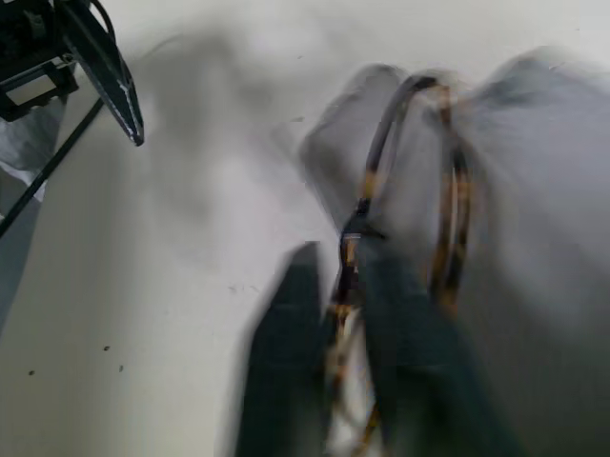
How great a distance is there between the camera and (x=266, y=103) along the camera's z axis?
0.229 m

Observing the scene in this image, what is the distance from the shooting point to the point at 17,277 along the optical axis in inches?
8.19

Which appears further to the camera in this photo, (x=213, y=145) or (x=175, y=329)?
(x=213, y=145)

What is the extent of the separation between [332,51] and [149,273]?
0.174 m

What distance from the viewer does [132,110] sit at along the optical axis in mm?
141

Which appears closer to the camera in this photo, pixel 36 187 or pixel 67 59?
pixel 67 59

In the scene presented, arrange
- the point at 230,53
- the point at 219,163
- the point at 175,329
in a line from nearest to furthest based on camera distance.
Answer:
the point at 175,329 < the point at 219,163 < the point at 230,53

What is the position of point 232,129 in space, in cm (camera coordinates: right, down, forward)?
(-4.2, -5.9, 22.4)

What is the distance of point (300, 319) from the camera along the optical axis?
0.225 feet

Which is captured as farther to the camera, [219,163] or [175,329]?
[219,163]

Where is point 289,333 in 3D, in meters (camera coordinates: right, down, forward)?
(-0.002, 0.019, 0.066)

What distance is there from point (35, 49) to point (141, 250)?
10.3 cm

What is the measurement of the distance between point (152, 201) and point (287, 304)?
0.162 metres

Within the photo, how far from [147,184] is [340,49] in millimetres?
147

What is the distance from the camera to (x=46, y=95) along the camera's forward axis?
178 millimetres

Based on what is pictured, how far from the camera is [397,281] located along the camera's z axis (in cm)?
7.4

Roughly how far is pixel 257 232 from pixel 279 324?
0.111 meters

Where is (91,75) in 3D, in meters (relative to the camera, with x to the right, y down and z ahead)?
(-0.087, -0.063, 0.152)

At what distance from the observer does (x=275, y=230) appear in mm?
174

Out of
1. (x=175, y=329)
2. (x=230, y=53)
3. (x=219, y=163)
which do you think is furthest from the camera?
(x=230, y=53)

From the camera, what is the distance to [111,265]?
192 millimetres

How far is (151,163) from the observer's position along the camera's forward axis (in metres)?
0.229
